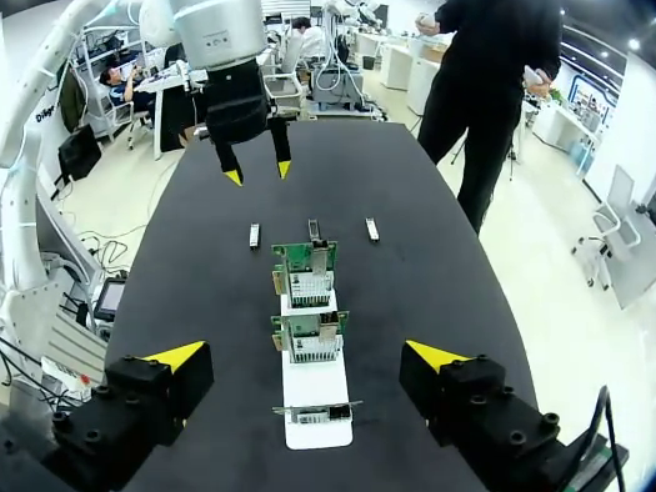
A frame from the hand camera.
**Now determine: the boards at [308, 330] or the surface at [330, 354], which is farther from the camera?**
the surface at [330, 354]

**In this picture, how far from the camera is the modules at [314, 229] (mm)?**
467 mm

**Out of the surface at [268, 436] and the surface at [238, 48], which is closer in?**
the surface at [238, 48]

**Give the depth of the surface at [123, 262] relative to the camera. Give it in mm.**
1316 mm

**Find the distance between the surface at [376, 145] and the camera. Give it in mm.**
672 mm

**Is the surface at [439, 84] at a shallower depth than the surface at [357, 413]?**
no

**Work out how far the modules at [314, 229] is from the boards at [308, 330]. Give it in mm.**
262 mm

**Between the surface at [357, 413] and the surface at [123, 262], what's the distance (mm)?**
1702 mm

